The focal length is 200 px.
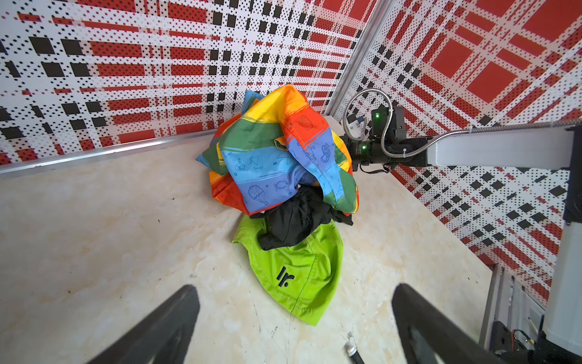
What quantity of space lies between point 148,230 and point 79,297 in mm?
107

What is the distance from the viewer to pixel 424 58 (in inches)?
23.61

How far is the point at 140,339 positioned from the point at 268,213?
0.951 ft

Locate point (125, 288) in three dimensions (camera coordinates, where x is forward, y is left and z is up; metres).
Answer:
(0.291, 0.242, -0.146)

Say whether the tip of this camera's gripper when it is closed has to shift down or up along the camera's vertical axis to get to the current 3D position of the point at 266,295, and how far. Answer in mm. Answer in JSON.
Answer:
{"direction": "down", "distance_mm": 132}

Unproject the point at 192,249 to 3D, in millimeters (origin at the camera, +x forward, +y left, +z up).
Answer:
(353, 177, -113)

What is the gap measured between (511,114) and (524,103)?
0.029 metres

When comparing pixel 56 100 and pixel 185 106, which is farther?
pixel 185 106

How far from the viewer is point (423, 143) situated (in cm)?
41.0

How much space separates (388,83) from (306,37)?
12.39 inches

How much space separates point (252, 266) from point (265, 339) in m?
0.102

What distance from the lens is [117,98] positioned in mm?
400

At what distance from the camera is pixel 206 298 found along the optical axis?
0.316m

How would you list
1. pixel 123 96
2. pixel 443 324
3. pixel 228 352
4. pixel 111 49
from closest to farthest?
pixel 443 324 → pixel 228 352 → pixel 111 49 → pixel 123 96

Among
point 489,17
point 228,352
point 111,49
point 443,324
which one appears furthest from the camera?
point 489,17

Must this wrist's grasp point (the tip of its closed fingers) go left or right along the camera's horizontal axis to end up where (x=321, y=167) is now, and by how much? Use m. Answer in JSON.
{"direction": "right", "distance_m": 0.043}

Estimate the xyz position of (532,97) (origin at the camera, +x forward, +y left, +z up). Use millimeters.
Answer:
(474, -558, 181)

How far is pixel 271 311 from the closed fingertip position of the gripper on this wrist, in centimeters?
28.7

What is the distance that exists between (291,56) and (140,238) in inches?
21.74

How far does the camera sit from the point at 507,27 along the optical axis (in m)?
0.468

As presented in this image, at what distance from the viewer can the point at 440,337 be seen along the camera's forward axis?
0.208ft

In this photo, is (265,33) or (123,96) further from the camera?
(265,33)

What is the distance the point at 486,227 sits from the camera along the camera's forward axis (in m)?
0.607

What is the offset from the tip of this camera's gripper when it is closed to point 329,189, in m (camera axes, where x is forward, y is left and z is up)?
(0.233, -0.058, 0.037)

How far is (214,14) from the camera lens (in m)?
0.400

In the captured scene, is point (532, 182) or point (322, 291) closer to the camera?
point (322, 291)

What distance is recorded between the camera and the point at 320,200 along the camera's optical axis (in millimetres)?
361
